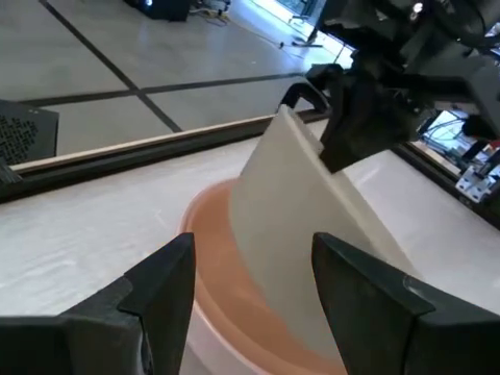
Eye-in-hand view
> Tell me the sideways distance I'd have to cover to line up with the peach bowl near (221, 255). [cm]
Left 1.2 centimetres
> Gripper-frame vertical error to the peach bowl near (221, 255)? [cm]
Down 9.7 centimetres
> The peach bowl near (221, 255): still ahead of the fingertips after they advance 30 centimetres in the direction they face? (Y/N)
N
